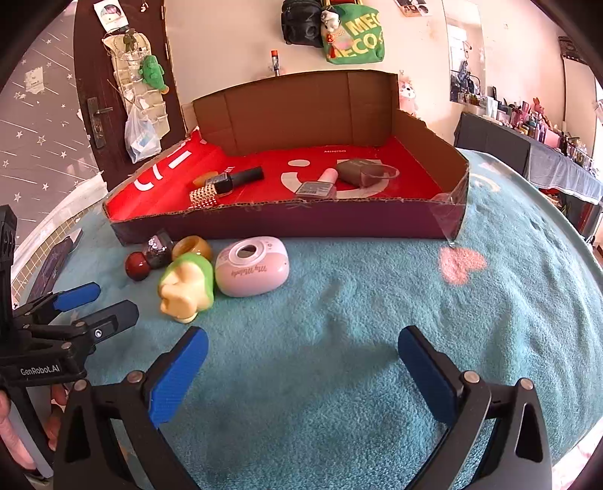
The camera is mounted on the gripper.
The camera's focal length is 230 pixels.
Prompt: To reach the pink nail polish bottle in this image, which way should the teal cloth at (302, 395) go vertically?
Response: up

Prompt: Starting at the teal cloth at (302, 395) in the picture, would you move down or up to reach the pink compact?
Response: up

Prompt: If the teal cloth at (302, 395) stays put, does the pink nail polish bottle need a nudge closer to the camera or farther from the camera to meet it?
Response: closer

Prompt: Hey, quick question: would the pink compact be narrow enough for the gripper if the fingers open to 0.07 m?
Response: yes

